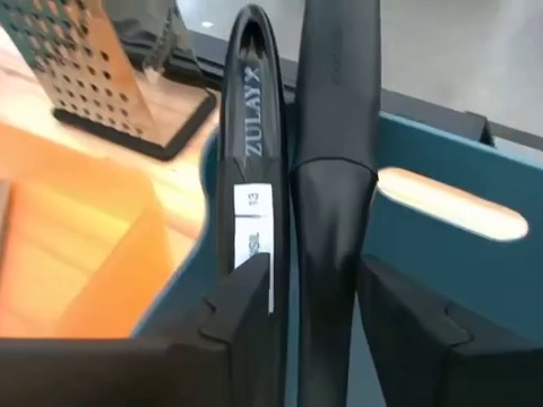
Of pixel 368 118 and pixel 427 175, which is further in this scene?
pixel 427 175

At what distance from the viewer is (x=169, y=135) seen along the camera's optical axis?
28.3 cm

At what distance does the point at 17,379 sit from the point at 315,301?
0.080m

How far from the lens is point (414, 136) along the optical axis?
0.453 ft

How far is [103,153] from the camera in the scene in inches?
11.90

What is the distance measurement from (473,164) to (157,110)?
0.209 metres

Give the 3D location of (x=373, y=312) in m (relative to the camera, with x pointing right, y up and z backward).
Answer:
(0.025, -0.027, -0.089)

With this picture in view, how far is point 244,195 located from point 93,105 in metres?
0.213

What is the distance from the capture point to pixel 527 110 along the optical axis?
52.19 inches

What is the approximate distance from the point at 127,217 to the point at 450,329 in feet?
0.733

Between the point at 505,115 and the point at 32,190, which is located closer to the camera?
the point at 32,190

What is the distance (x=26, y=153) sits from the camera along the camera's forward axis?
0.252 m

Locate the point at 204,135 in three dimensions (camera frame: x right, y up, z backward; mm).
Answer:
(-55, 56, -303)

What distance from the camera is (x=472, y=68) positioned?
1.478 metres

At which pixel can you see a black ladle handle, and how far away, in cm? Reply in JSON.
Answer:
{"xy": [335, 126], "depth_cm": 11.4}

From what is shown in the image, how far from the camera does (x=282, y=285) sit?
0.351 feet

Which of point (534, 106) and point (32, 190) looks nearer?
point (32, 190)

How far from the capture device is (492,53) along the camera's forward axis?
1514 millimetres
